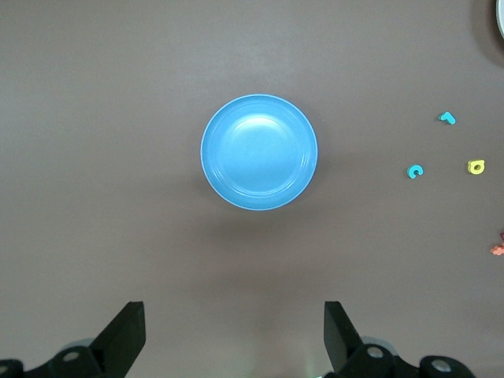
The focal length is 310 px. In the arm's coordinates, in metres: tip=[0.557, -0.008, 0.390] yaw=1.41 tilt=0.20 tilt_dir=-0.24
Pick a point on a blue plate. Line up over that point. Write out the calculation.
Blue plate: pixel (259, 152)
Where the gripper would land: (251, 164)
Offset right in the image: about 0.015 m
Offset up in the image: about 0.022 m
Image right, in the arm's axes = (cos(yaw), sin(yaw)) = (cos(1.41), sin(1.41)) = (0.160, 0.987)
Image up, in the arm's axes = (-sin(yaw), cos(yaw)) = (-0.987, 0.160)
Move = offset right * image right + offset up * image up = 0.015 * (0.160, 0.987) + 0.022 * (-0.987, 0.160) = (-0.019, 0.018) m
Target = tip + move = (0.557, -0.008) + (-0.019, 0.018) = (0.538, 0.010) m
Length of the move = sqrt((-0.019)^2 + 0.018^2) = 0.026 m
Lined up to begin with (within 0.02 m)? 0.026 >= 0.02, so no
